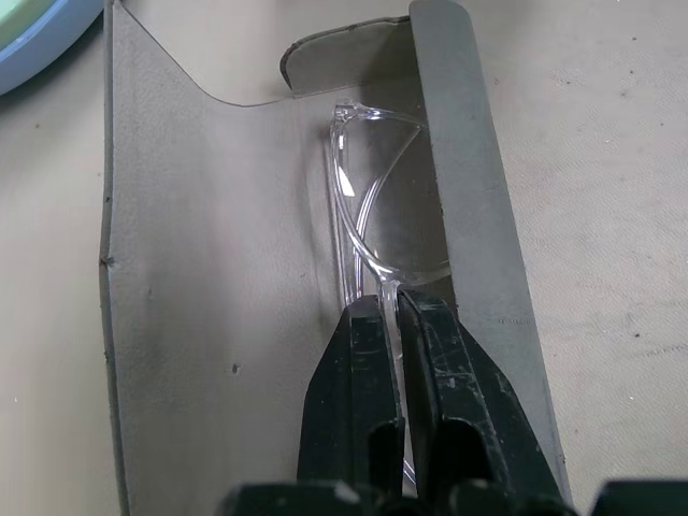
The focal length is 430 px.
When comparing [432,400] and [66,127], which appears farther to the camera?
[66,127]

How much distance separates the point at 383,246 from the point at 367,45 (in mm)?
58

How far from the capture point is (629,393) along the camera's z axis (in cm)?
11.2

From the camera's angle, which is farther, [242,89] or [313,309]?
[242,89]

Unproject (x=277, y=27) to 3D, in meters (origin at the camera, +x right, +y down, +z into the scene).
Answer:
(-0.026, -0.090, 0.163)

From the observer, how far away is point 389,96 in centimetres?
13.3

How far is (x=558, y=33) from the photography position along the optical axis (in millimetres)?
138

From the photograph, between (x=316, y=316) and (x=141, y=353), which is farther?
(x=316, y=316)

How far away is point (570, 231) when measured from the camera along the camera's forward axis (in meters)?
0.124

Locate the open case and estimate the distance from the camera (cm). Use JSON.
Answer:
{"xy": [214, 269], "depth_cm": 12.2}

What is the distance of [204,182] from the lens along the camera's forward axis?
128mm

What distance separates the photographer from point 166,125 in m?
0.113

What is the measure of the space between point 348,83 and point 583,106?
74 mm

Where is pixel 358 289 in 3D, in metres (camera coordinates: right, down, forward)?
(0.004, 0.008, 0.118)

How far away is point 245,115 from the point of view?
14.2 centimetres

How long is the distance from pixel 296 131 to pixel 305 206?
2.7cm

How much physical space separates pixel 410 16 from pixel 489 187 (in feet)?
0.189

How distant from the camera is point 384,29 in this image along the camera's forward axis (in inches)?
4.57
